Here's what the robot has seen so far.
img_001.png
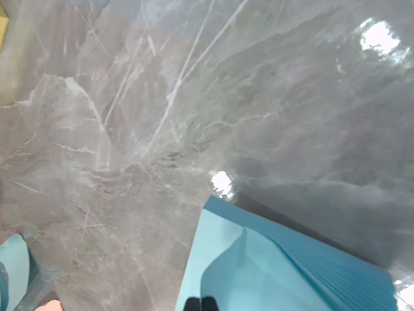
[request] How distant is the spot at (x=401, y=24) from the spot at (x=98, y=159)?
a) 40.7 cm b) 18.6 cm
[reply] b) 18.6 cm
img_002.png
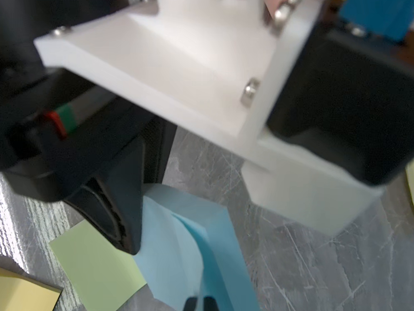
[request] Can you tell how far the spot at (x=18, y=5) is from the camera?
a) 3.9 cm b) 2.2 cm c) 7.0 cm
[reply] c) 7.0 cm
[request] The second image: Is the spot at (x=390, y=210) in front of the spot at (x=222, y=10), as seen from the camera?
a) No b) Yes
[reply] a) No
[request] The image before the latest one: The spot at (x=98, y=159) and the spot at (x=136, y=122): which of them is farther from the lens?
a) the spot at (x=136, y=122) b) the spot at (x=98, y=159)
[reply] b) the spot at (x=98, y=159)
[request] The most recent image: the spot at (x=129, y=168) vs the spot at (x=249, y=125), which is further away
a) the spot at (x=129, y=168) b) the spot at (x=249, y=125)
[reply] a) the spot at (x=129, y=168)
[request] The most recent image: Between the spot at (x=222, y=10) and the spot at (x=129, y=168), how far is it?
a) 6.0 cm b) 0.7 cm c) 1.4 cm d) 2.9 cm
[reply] a) 6.0 cm
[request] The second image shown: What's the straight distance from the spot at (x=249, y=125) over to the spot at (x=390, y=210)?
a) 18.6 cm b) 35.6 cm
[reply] b) 35.6 cm
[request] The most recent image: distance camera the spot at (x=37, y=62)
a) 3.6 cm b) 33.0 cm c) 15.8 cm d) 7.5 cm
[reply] d) 7.5 cm
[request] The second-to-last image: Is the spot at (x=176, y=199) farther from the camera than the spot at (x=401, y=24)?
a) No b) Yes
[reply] b) Yes
